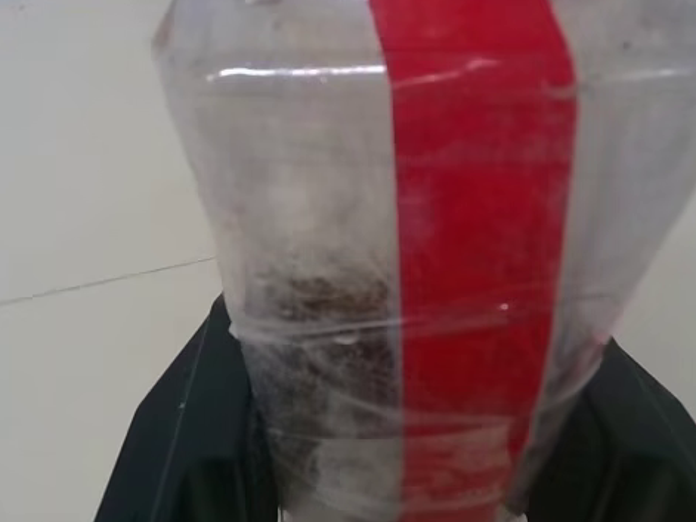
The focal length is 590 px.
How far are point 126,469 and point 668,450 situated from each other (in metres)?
0.057

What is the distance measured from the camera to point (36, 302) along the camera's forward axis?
0.219 metres

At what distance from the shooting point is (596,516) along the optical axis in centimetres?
6.5

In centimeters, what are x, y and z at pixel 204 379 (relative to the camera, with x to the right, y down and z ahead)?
(-1.6, 1.3, 6.5)

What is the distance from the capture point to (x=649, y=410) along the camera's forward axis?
0.221 feet

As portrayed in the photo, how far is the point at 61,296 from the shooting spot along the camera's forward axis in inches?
8.67

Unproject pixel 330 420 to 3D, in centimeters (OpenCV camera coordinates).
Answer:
(-0.2, 1.7, 6.2)

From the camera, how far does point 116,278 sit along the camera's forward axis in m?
0.223

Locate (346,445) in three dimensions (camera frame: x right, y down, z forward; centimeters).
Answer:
(0.0, 1.9, 6.3)

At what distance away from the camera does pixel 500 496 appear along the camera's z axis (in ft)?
0.219

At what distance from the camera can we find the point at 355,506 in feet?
0.216

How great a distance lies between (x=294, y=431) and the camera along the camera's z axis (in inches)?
2.53

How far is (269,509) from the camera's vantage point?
0.221 ft
